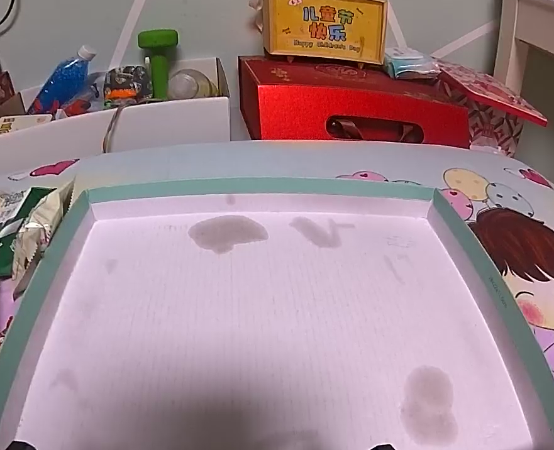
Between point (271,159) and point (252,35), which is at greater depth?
Point (252,35).
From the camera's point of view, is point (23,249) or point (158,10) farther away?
Point (158,10).
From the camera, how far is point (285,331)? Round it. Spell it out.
Twenty-one centimetres.
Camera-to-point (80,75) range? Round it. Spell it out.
Sixty centimetres.
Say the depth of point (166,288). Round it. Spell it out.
Twenty-three centimetres.
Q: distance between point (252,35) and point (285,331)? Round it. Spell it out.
Sixty-five centimetres.
